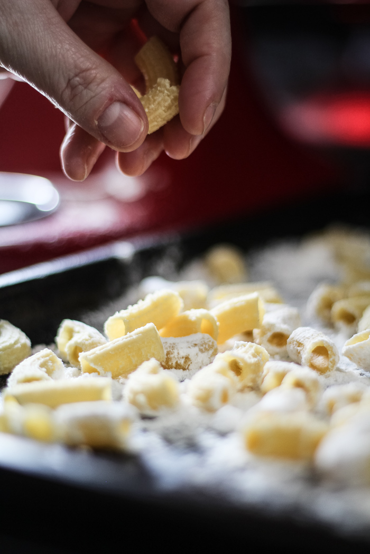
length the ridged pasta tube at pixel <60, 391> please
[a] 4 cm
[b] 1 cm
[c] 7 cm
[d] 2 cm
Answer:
a
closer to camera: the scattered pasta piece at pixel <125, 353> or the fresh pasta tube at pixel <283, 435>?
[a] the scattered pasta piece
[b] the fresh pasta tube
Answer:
b
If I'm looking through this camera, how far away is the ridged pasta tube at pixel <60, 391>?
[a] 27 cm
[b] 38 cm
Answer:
a
